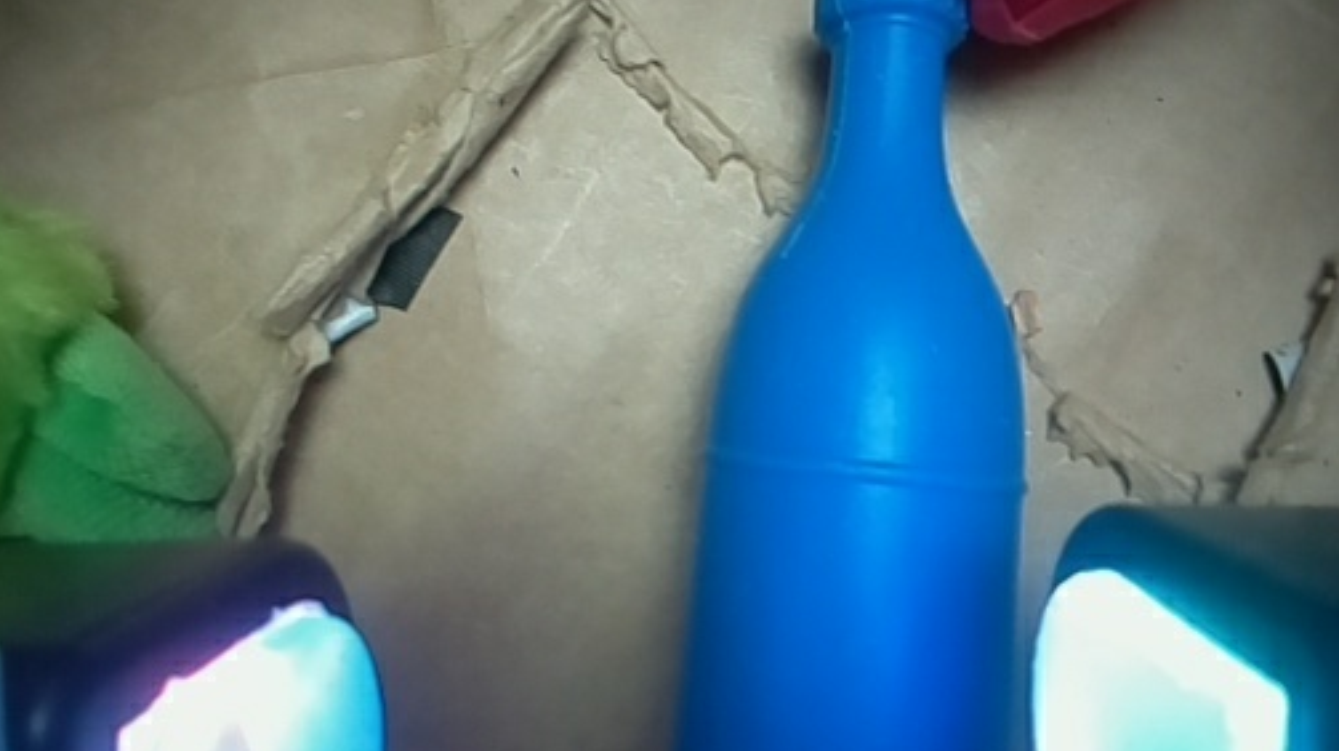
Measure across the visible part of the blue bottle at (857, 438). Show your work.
Physical size ≈ 3.1 cm
Edge pixels: (712, 427), (1023, 452)
Size in pixels = √((1023 - 712)² + (452 - 427)²) = 312 px
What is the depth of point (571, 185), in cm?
11.0
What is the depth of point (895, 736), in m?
0.075
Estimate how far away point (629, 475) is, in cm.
10.5
